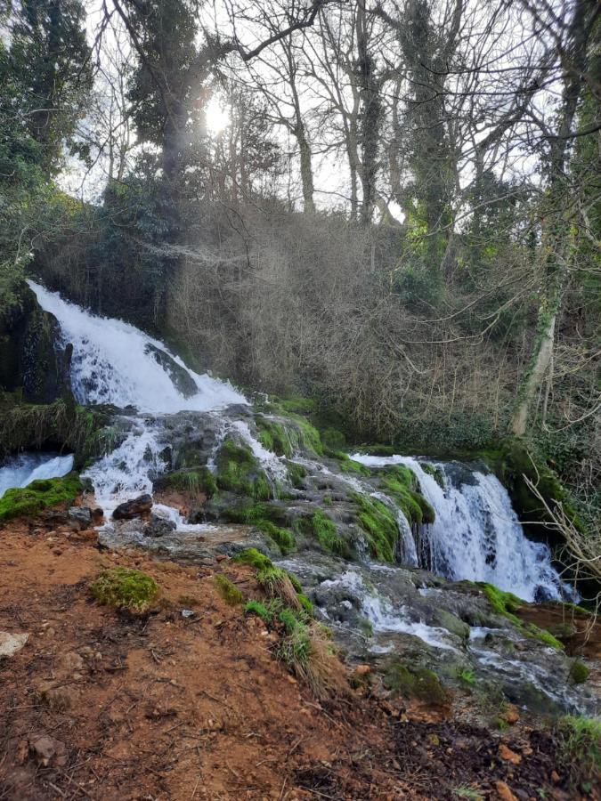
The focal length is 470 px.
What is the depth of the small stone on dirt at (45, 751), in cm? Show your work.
Edges: (29, 750), (66, 750)
Real span: about 15.8 cm
Span in the image = 66 - 29 = 37 px
Distance from the camera = focal length * real span / span in the image = 470 * 15.8 / 37 = 200.7 cm
